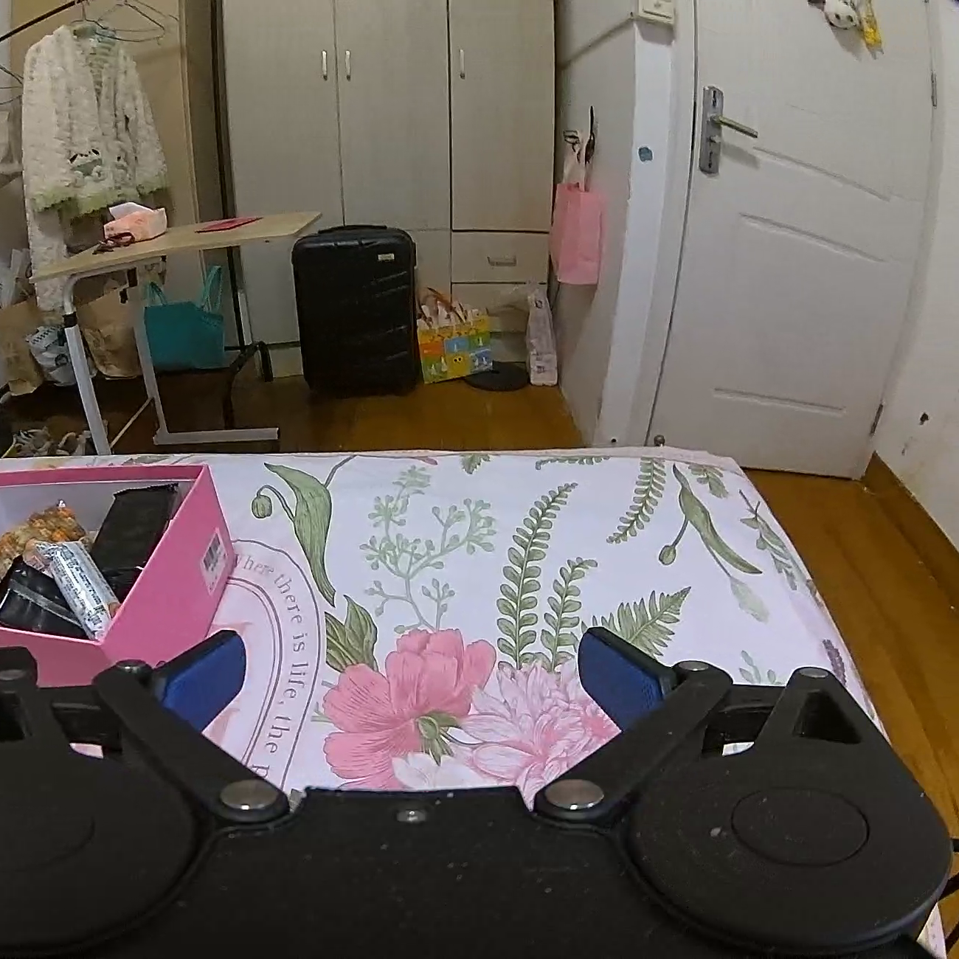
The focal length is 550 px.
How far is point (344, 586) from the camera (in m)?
0.464
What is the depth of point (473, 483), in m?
0.593
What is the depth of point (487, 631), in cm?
42.1
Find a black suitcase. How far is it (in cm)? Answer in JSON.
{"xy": [353, 274], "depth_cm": 150.5}
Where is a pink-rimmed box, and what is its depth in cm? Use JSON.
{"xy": [173, 600], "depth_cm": 37.0}
